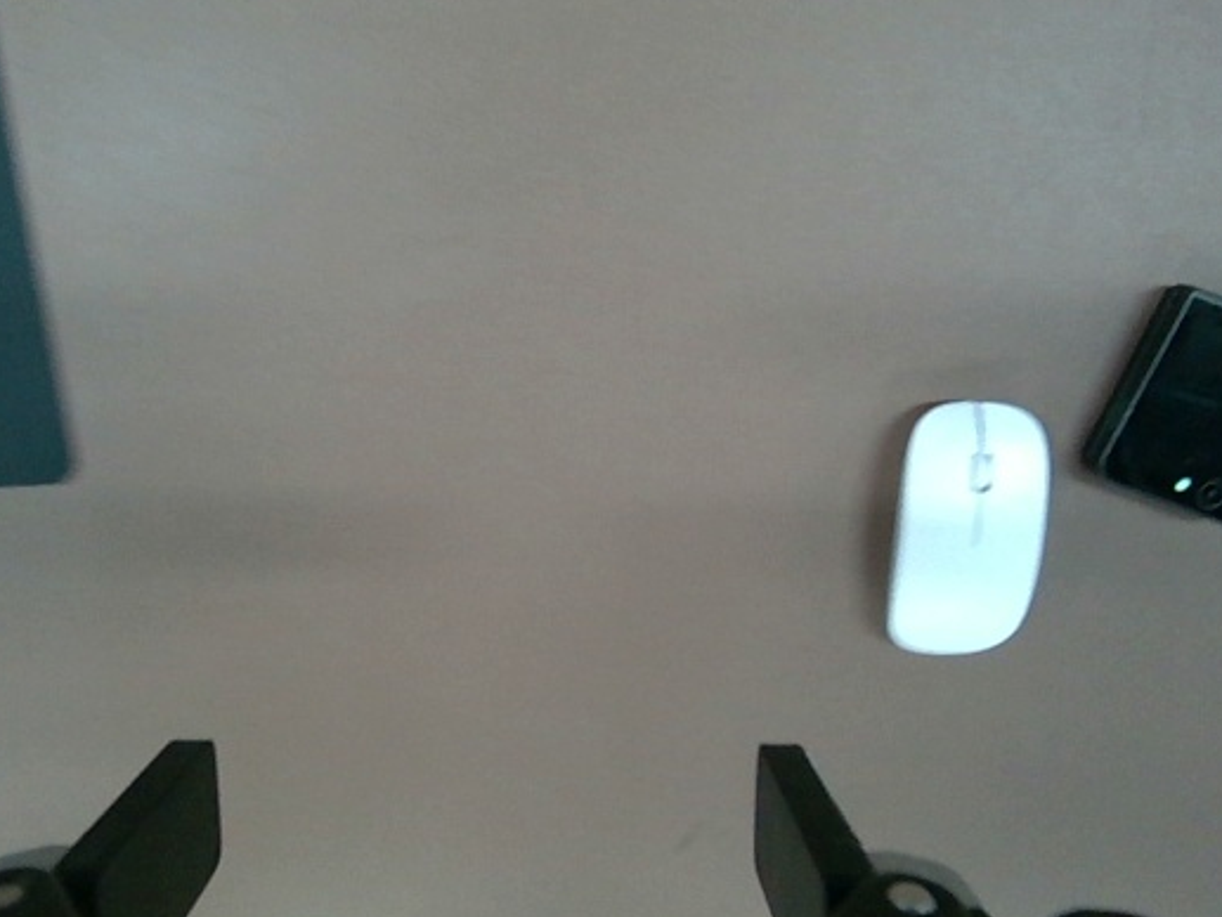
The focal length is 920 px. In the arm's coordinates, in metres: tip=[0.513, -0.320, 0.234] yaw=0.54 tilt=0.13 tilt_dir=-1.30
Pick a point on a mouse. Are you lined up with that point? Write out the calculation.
Mouse: pixel (967, 528)
Where the gripper would land: (538, 474)
Gap right in the picture: about 0.177 m
Gap up in the picture: about -0.020 m
Picture right, in the arm's axes = (cos(yaw), sin(yaw)) = (cos(0.54), sin(0.54)) = (0.858, 0.514)
Picture up, in the arm's axes = (-sin(yaw), cos(yaw)) = (-0.514, 0.858)
Move = gap right * picture right + gap up * picture up = 0.177 * (0.858, 0.514) + (-0.020) * (-0.514, 0.858) = (0.162, 0.074) m
Goal = tip + move = (0.513, -0.320) + (0.162, 0.074) = (0.675, -0.246) m
Length of the move = sqrt(0.162^2 + 0.074^2) = 0.178 m
Lined up (within 0.02 m)? 0.178 >= 0.02, so no
